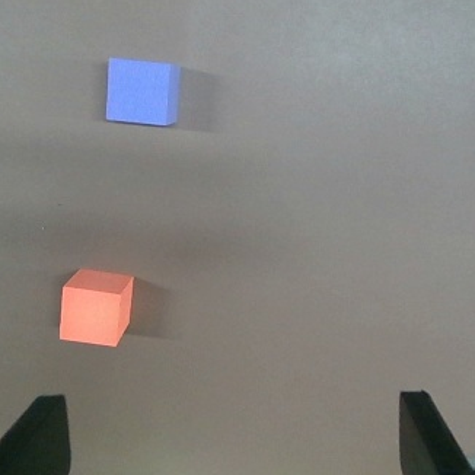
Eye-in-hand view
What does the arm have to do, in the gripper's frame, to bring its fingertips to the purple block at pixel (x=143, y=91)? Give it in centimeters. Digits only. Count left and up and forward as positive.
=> (11.1, 11.8, 40.5)
